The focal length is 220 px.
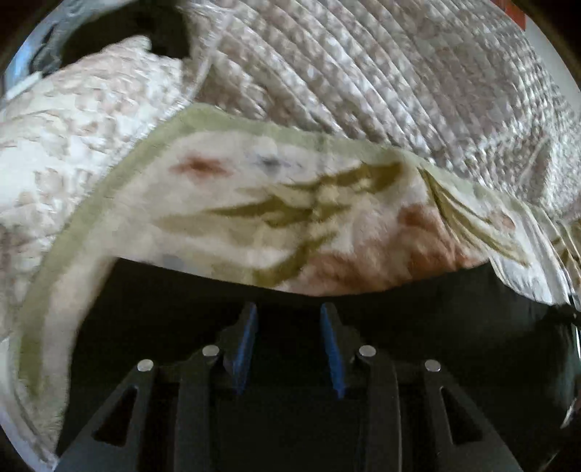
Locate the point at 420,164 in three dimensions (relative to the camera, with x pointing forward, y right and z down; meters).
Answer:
(0.293, 0.213, -0.136)

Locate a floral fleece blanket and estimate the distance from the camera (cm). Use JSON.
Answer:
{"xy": [254, 188], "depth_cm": 20.9}

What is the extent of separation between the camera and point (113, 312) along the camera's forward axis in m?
0.106

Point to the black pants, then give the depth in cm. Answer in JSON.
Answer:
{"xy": [435, 319], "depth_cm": 12.4}

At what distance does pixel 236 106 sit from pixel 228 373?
1.329 ft

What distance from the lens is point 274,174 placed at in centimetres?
23.0

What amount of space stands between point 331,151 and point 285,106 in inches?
5.13

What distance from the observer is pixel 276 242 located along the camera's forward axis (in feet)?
0.573

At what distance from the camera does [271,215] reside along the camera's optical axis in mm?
191

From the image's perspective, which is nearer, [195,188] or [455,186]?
[195,188]

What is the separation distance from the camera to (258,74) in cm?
28.6

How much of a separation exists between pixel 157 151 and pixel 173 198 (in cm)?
9.5

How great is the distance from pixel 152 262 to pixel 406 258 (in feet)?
0.656

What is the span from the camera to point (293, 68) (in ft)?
0.915

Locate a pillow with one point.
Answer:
(73, 127)

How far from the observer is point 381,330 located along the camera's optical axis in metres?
0.124

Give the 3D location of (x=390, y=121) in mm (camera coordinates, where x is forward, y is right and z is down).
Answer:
(320, 185, -228)

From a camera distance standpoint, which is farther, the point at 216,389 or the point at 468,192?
the point at 468,192

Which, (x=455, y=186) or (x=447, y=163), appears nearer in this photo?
(x=455, y=186)

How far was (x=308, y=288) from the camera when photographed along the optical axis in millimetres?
156
